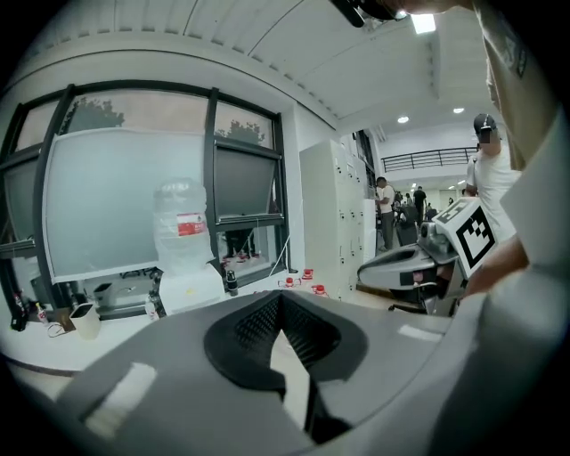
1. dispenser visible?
Yep.
